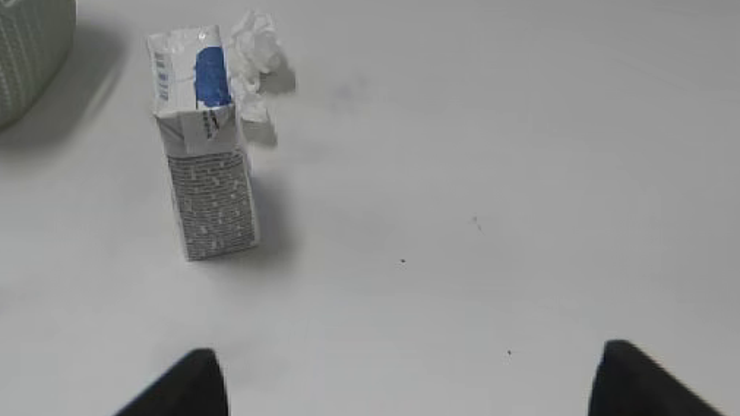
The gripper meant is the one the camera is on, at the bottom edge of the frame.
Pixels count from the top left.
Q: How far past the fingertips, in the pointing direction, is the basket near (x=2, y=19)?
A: Approx. 298 mm.
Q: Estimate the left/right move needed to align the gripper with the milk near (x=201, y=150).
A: Left: 94 mm.
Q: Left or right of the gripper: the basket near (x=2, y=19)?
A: Left.
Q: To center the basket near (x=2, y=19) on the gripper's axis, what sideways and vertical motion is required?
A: Left: 208 mm / up: 29 mm.
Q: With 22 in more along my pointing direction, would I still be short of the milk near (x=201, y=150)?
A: No.
